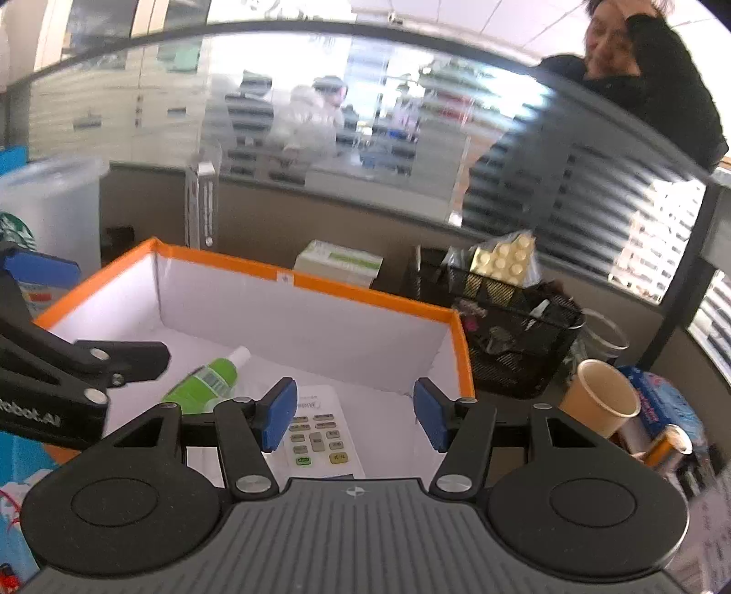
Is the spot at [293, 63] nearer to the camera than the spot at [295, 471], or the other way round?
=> The spot at [295, 471]
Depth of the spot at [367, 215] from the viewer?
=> About 0.400 meters
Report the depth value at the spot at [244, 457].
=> About 0.066 meters
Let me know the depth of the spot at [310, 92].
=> About 0.345 meters
